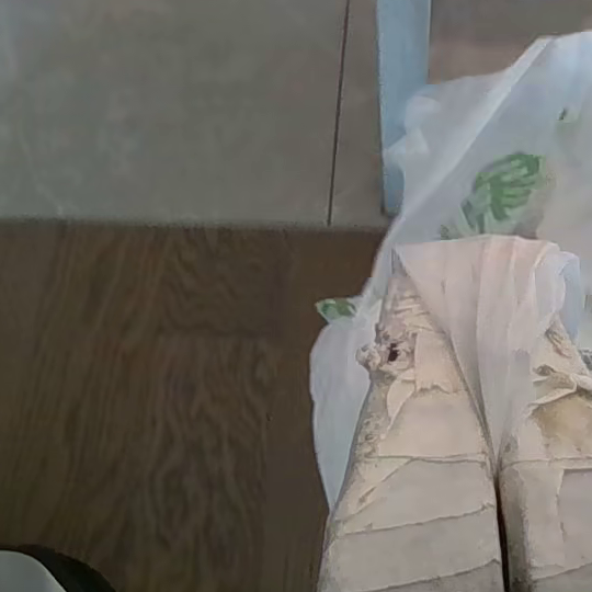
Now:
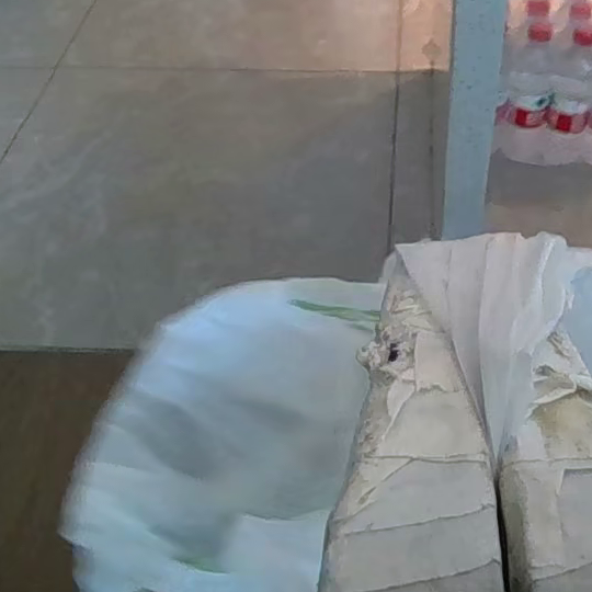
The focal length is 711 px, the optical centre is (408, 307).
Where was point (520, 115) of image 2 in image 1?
out of view
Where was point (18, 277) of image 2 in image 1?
out of view
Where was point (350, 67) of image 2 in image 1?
out of view
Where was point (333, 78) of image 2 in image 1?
out of view
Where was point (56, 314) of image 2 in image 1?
out of view
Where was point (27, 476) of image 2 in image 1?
out of view
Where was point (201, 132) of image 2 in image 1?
out of view
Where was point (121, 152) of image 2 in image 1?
out of view
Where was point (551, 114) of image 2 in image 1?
out of view
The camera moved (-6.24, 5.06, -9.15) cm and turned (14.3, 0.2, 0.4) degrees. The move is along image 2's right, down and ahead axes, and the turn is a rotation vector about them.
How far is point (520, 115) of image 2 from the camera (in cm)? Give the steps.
In image 1: out of view, so can't triangulate
Estimated depth ≈ 107.7 cm
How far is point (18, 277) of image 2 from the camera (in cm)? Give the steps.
In image 1: out of view, so can't triangulate
Estimated depth ≈ 97.3 cm
